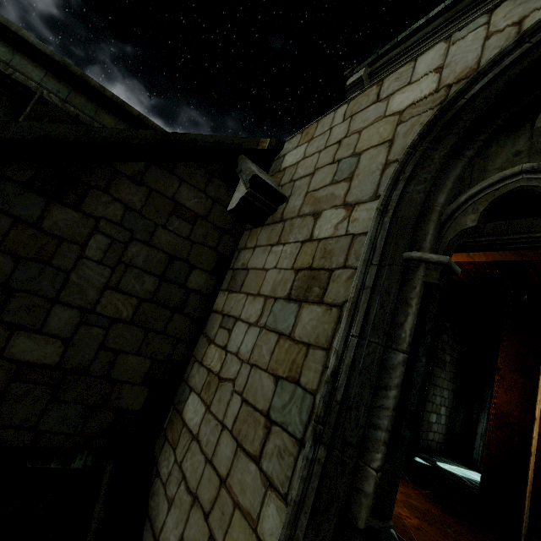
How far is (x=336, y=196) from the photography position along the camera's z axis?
295cm

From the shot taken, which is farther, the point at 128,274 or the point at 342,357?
the point at 128,274

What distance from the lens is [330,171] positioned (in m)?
3.26

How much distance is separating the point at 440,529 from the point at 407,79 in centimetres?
688

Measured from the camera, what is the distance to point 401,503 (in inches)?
201

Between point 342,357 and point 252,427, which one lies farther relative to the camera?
point 252,427

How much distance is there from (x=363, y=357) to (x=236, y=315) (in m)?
2.00

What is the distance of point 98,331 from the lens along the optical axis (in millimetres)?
3400

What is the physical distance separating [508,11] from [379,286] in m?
2.50

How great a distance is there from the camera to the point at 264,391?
2551 mm

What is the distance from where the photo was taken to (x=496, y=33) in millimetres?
2199

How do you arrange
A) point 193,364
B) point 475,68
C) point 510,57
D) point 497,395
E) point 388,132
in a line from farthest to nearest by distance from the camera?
1. point 497,395
2. point 193,364
3. point 388,132
4. point 475,68
5. point 510,57

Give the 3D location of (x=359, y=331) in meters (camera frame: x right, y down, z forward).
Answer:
(0.67, 0.46, 2.02)

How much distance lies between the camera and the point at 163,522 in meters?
2.90

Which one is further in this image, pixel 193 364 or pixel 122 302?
pixel 193 364

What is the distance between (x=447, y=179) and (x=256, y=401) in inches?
100

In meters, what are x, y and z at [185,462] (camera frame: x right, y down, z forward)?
(-0.96, 2.17, 3.05)

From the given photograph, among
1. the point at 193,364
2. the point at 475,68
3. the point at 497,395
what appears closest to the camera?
the point at 475,68

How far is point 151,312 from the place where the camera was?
12.3 feet

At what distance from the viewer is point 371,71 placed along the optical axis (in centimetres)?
773

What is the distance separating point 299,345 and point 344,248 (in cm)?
98

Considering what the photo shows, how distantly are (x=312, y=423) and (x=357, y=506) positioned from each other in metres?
0.53

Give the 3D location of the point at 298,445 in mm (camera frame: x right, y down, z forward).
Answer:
(212, 1307, 2025)
